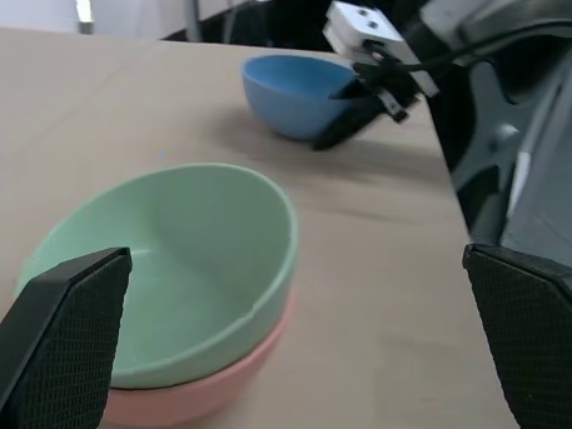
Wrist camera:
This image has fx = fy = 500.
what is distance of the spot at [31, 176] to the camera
Roughly 40.6 cm

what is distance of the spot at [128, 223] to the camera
Roughly 27.9 cm

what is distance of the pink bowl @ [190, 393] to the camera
Roughly 18.2 cm

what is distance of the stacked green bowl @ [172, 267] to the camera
Roughly 28.1 cm

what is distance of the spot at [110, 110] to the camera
Roughly 52.7 cm

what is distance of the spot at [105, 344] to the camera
Roughly 8.5 cm

